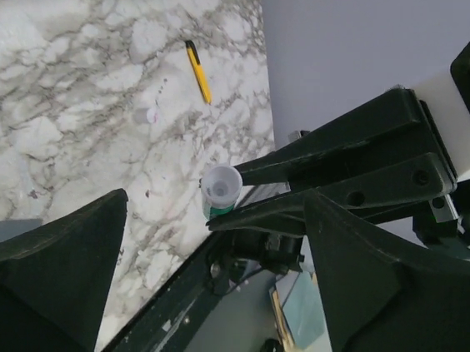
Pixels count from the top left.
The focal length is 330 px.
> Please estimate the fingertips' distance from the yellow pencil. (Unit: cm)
39
